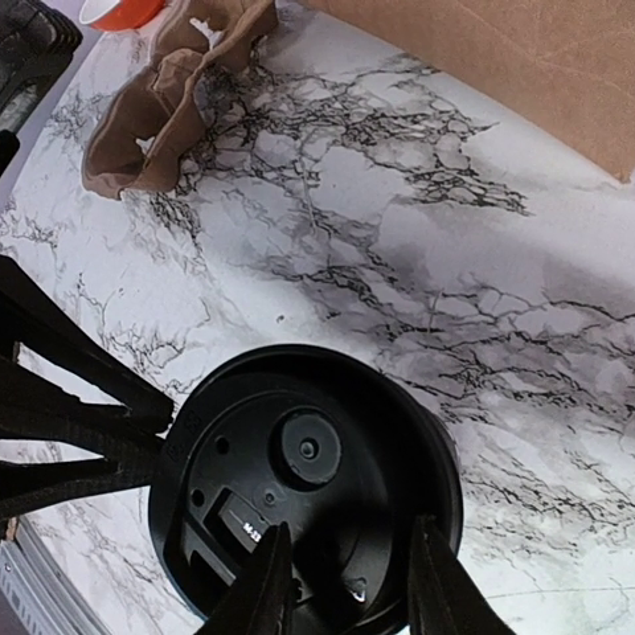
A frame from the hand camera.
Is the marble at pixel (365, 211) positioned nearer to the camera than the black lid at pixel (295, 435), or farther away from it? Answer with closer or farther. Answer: farther
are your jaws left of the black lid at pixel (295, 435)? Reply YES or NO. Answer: NO
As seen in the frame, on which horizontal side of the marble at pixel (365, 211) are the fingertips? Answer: left
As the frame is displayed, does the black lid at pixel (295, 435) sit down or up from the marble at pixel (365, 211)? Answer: down
